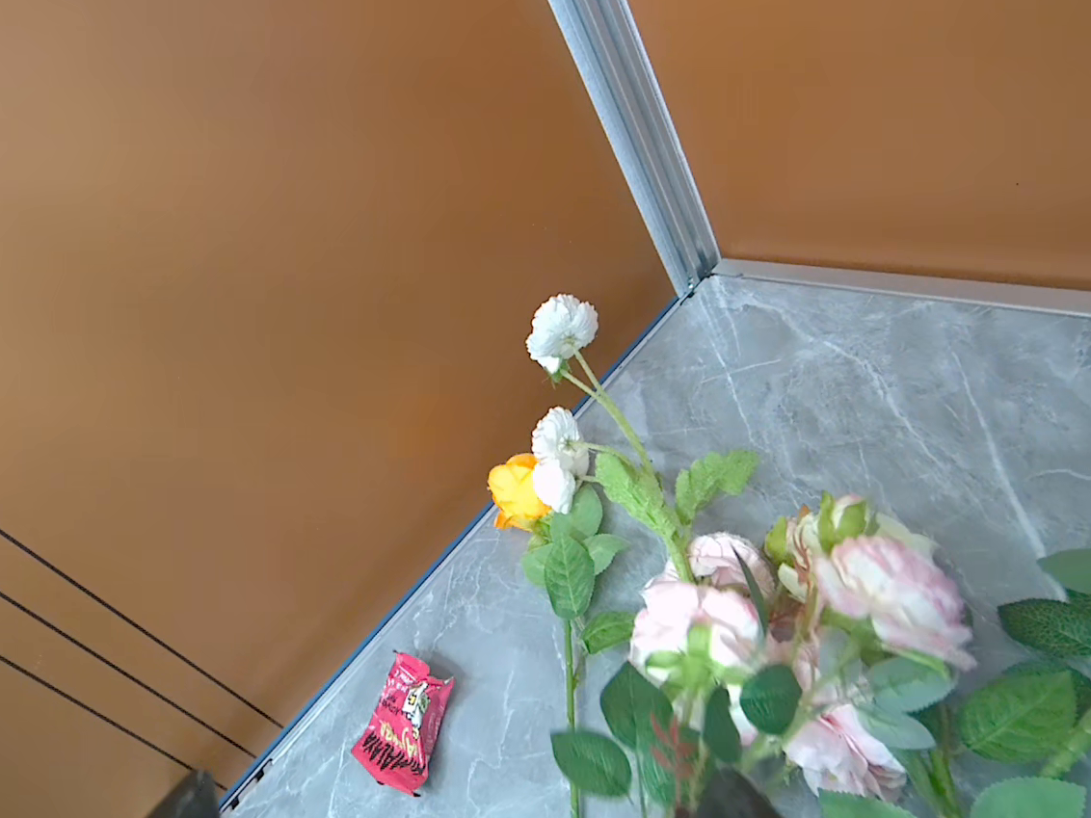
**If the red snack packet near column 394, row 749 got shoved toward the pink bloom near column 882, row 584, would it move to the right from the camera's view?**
Yes.

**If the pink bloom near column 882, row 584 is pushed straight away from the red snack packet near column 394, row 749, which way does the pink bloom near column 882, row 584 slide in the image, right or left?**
Right.

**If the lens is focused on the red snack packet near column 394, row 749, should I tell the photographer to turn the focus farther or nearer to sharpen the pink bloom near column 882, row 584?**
Nearer.

